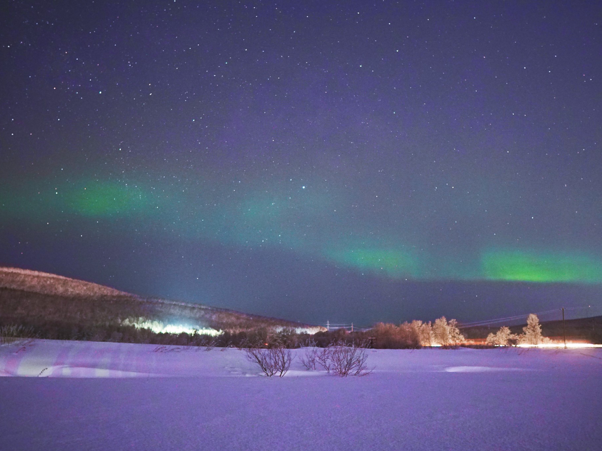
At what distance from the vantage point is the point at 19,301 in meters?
28.9

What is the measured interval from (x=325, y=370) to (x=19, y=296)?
95.2ft

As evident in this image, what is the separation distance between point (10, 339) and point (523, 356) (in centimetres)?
1680

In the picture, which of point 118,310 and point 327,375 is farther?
point 118,310

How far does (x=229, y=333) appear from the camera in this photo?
2825 centimetres

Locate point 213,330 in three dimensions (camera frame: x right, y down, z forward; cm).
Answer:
(-706, 849, 3369)

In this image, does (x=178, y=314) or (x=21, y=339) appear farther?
(x=178, y=314)

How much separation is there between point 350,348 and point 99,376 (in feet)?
18.8

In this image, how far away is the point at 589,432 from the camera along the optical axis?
388cm

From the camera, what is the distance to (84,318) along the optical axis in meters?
28.4

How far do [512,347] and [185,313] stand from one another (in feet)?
97.9

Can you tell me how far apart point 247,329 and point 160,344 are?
1988cm

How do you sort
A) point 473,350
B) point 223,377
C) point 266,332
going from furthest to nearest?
point 266,332 → point 473,350 → point 223,377

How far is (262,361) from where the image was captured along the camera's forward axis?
1000 cm

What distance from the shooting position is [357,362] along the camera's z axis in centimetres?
951

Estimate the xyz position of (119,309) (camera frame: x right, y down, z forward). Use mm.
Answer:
(-14968, 6882, 34340)

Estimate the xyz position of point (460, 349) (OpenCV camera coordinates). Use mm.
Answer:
(7695, 5976, 20169)

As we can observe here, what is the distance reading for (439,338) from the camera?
34.3 m

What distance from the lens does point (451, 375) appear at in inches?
354

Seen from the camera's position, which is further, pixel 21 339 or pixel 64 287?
pixel 64 287

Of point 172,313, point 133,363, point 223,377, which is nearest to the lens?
point 223,377

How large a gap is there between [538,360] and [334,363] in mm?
7587

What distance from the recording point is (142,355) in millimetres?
12449
